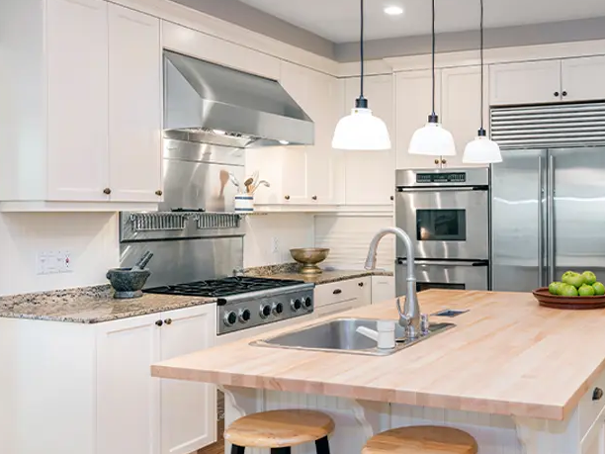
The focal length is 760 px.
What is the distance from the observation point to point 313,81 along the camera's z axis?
5.41 metres

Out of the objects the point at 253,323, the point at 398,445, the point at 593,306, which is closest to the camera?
the point at 398,445

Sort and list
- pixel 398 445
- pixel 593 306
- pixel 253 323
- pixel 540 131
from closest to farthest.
pixel 398 445 → pixel 593 306 → pixel 253 323 → pixel 540 131

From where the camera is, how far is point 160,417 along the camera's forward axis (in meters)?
3.62

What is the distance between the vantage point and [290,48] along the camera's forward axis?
199 inches

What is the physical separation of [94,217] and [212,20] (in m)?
1.27

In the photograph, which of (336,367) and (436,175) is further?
(436,175)

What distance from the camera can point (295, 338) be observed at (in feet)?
8.79

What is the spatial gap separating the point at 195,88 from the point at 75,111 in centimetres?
68

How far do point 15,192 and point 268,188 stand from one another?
1.85 m

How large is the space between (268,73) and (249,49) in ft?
0.77

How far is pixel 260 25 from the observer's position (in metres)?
4.84

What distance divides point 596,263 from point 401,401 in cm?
318

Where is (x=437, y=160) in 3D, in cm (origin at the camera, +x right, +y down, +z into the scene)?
(94, -46, 521)

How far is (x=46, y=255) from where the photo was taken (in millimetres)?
3771

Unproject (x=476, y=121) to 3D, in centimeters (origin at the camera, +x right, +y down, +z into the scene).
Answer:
(119, -72, 508)

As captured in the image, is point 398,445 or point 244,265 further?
point 244,265

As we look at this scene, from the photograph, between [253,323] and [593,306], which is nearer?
[593,306]

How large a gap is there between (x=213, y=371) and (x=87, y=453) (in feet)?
4.81

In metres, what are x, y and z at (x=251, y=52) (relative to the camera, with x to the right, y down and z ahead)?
(-0.30, -1.06, 4.70)

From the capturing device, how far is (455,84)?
17.0 feet

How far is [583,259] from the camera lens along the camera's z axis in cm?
463

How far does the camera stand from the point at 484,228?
5.01 m
